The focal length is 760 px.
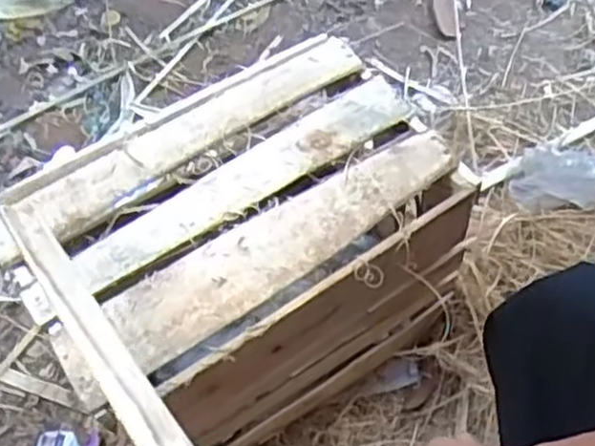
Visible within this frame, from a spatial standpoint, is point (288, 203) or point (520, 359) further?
point (288, 203)

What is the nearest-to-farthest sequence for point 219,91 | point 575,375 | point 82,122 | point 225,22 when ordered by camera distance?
point 575,375
point 219,91
point 82,122
point 225,22

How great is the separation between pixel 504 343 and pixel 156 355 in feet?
1.411

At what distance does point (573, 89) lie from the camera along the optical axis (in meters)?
1.538

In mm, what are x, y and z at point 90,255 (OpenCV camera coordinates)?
(-237, 37, 877)

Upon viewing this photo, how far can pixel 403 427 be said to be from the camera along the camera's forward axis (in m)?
1.185

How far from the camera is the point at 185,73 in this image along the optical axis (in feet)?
5.228

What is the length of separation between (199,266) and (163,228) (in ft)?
0.222

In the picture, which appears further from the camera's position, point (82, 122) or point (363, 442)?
point (82, 122)

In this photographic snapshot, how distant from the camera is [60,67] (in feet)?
5.262

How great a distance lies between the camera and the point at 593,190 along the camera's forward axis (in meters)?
1.243

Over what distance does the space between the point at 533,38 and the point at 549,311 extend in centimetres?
124.0

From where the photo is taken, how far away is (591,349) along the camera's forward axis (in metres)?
0.479

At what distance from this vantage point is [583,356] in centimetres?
48.3

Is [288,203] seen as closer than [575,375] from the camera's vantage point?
No

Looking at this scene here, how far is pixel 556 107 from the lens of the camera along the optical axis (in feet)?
4.930

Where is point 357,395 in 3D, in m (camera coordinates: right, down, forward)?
(0.097, 0.279, 1.215)

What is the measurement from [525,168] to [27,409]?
0.948m

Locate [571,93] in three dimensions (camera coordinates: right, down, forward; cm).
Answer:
(56.1, -26.6, 153.0)

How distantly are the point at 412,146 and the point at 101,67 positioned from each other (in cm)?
87.9

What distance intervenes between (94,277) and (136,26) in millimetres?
913

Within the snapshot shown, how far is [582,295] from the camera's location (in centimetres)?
52.8

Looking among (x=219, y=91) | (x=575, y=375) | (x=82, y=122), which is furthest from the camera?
(x=82, y=122)
